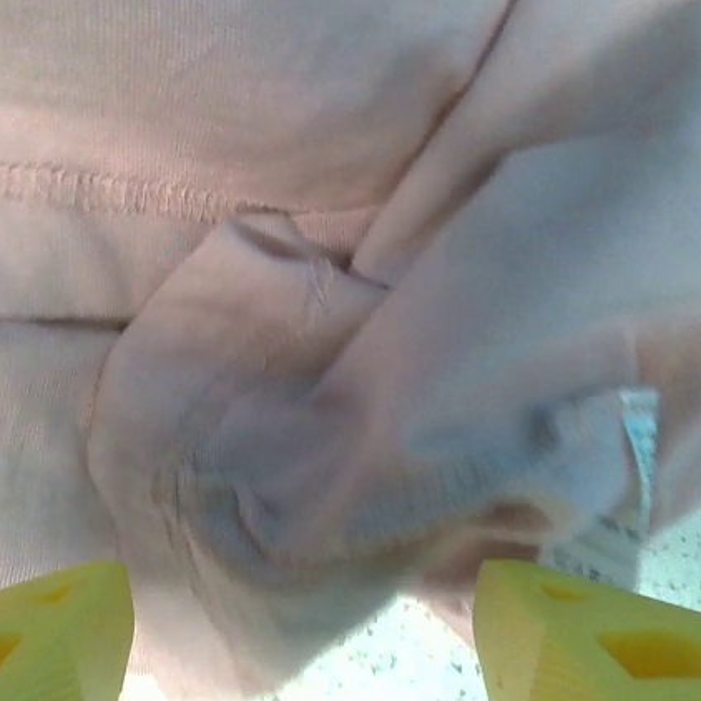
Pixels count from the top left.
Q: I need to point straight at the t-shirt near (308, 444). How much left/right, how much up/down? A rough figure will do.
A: Right by 1 mm and up by 10 mm.
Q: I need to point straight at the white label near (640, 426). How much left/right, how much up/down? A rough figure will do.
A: Right by 56 mm and up by 14 mm.
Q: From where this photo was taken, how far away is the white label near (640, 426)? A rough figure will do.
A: 107 mm.
